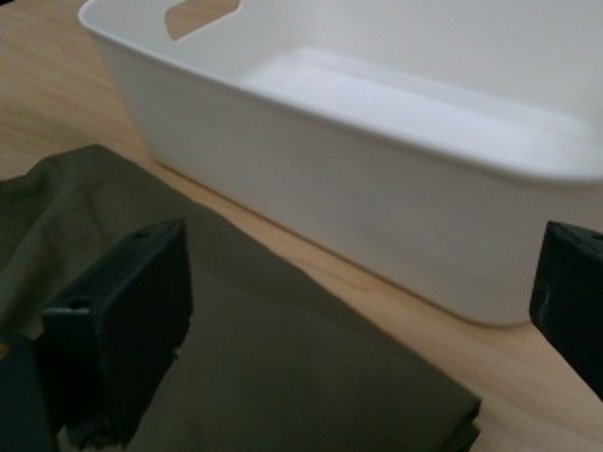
Prompt: Given 30 in, is the spot at pixel (9,172) nearer the camera than that? Write 1 for yes and 0 for no.
Response: 1

Prompt: Find the depth of the spot at pixel (512,80).
Response: About 11.6 in.

Prompt: Say how far the spot at pixel (9,172) is from the spot at pixel (53,400).
Response: About 11.5 in.

